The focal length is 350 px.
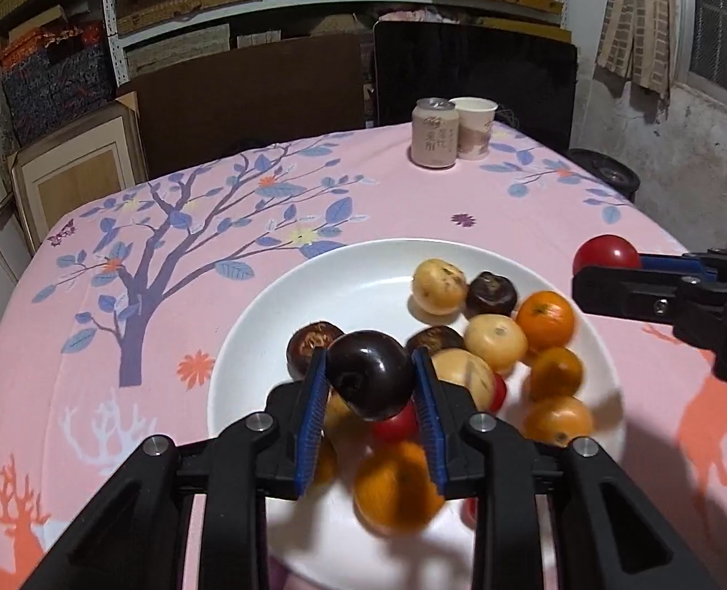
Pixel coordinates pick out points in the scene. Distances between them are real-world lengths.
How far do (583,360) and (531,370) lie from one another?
0.164 ft

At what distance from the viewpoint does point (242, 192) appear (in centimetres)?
42.2

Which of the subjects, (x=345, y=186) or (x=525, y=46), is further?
(x=525, y=46)

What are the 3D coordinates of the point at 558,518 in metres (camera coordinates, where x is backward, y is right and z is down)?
(-0.057, 0.044, 0.052)

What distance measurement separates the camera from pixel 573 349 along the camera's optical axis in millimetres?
215

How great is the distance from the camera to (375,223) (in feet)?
1.187

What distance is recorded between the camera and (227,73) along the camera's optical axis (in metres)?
0.937

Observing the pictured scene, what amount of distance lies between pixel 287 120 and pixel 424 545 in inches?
49.80

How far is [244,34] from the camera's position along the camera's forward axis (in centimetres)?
91.7

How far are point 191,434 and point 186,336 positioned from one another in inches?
3.49

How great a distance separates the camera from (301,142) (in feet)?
1.704

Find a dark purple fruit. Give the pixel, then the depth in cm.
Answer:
(372,375), 10.6 cm

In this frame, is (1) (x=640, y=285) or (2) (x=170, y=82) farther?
(2) (x=170, y=82)

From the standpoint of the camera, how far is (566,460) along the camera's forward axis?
6.4cm

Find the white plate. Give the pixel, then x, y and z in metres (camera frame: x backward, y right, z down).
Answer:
(263, 330), at (-0.230, -0.069, 0.025)

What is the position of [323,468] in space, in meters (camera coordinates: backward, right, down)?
(-0.158, -0.020, 0.088)

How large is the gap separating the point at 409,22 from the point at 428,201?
96.5 cm

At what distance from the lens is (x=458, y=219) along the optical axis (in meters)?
0.362

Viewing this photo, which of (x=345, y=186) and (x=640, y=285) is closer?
(x=640, y=285)
